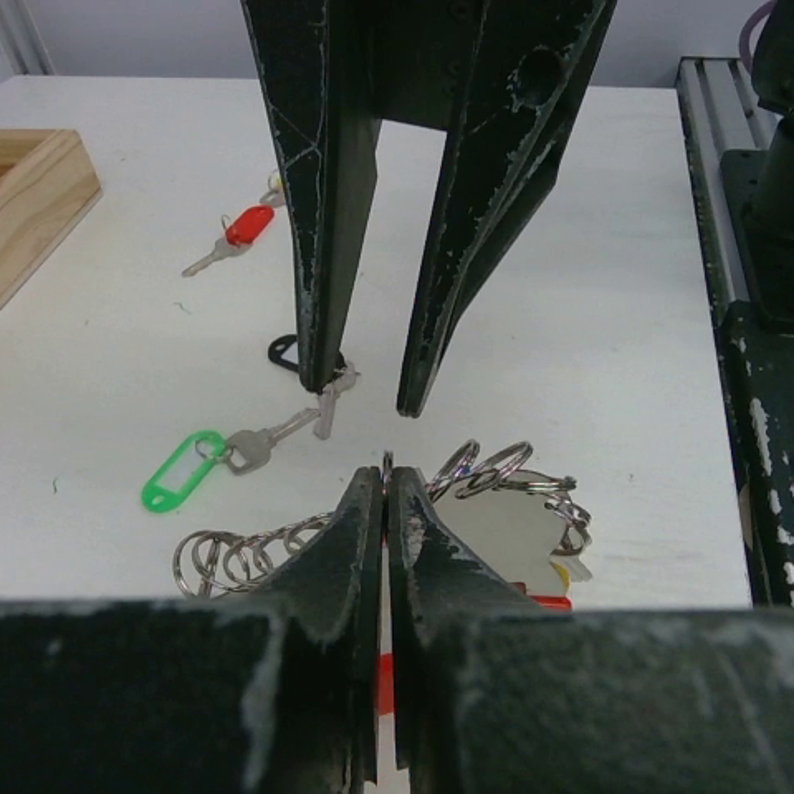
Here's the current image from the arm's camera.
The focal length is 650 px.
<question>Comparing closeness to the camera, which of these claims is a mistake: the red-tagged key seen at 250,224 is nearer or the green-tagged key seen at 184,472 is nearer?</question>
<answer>The red-tagged key is nearer.</answer>
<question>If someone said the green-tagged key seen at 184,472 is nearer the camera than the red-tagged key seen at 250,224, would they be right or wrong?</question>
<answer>Right.</answer>
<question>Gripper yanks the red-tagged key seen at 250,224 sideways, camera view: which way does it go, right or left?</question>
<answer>Right.</answer>
